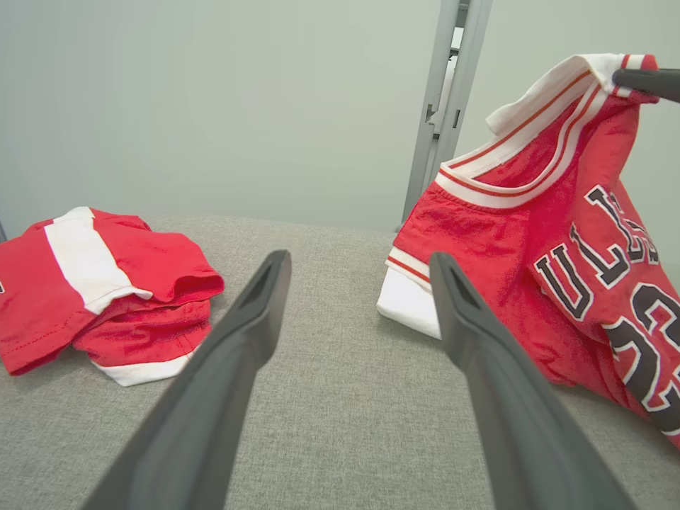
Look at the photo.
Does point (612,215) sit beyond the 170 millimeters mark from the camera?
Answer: yes
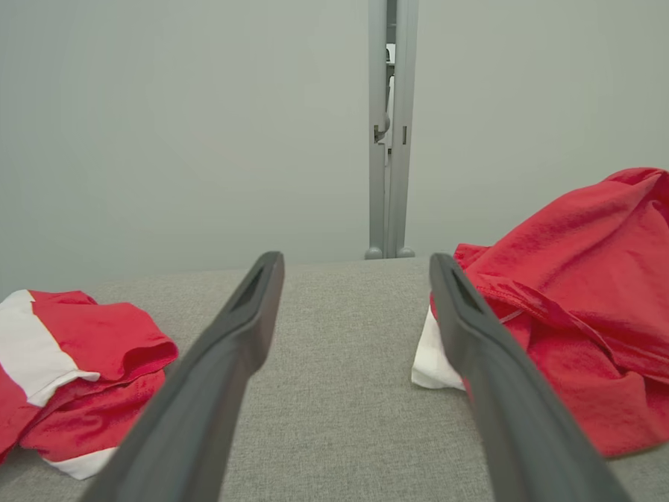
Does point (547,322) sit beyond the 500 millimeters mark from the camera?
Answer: no
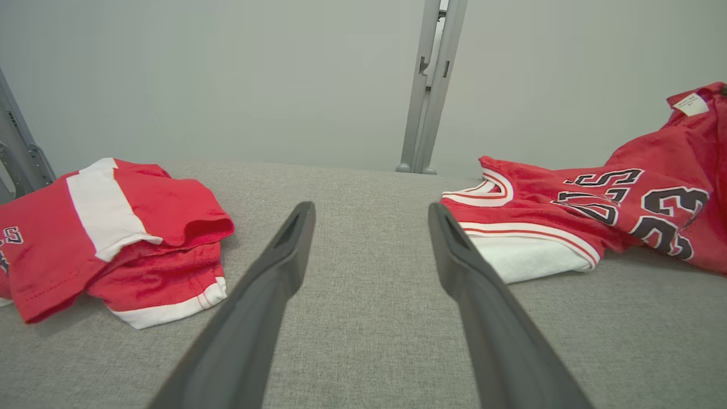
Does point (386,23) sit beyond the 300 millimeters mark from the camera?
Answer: yes
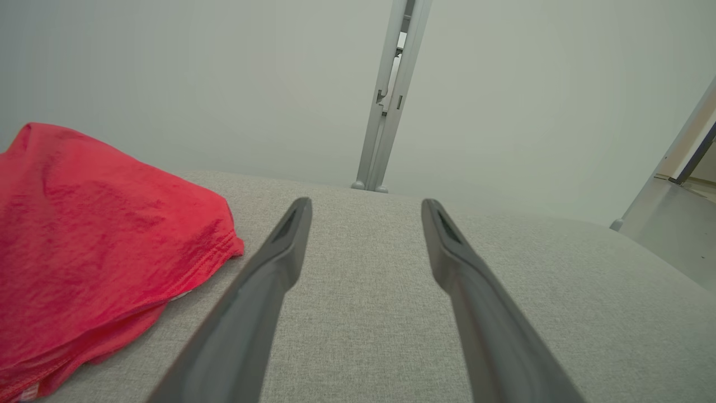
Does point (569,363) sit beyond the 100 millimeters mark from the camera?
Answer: yes
